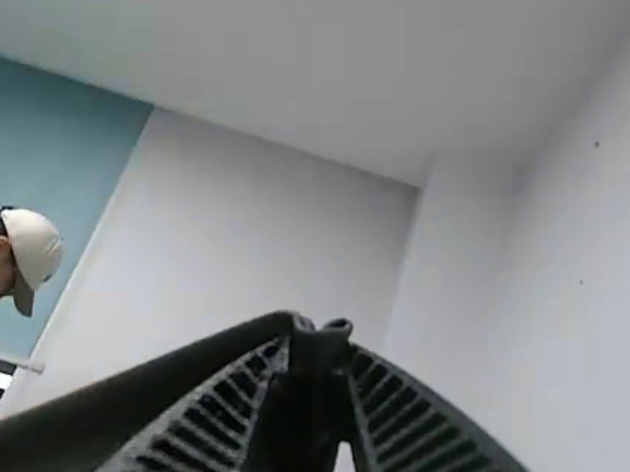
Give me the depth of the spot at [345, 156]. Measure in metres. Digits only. 2.01
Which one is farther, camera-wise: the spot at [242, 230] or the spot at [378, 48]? spot at [242, 230]
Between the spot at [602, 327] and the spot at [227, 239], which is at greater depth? spot at [227, 239]
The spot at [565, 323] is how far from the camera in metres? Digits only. 1.15
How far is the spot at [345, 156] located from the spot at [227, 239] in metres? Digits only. 0.42
